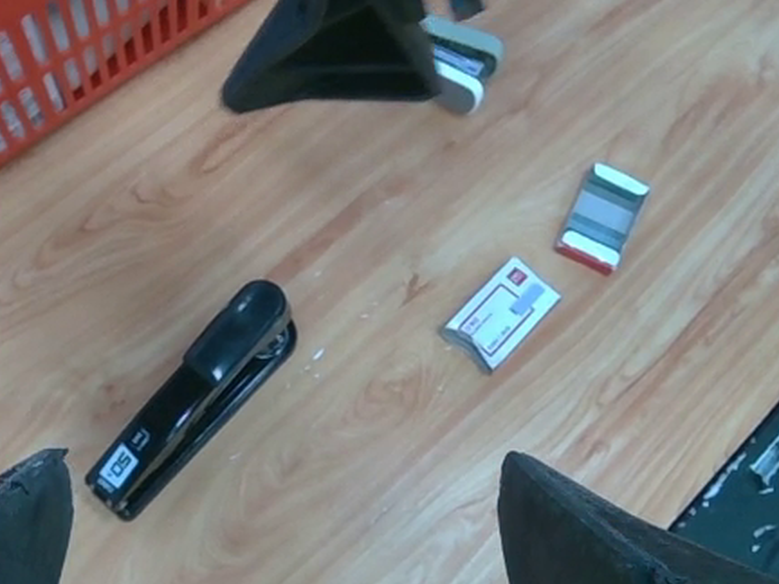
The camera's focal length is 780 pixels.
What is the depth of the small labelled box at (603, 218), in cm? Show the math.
Actual size ≈ 3.9 cm
Edges: (573, 205), (629, 230)
Apparent size = sqrt((629 - 573)^2 + (230 - 205)^2) = 61 px
Distance from the camera = focal length * actual size / apparent size = 780 * 3.9 / 61 = 49.9 cm
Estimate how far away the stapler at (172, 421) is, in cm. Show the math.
Actual size ≈ 14.2 cm
Edges: (101, 498), (286, 301)
Apparent size = sqrt((286 - 101)^2 + (498 - 301)^2) = 270 px
Distance from the camera = focal length * actual size / apparent size = 780 * 14.2 / 270 = 41.0 cm
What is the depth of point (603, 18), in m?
0.565
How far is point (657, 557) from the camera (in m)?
0.094
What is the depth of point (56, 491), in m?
0.138
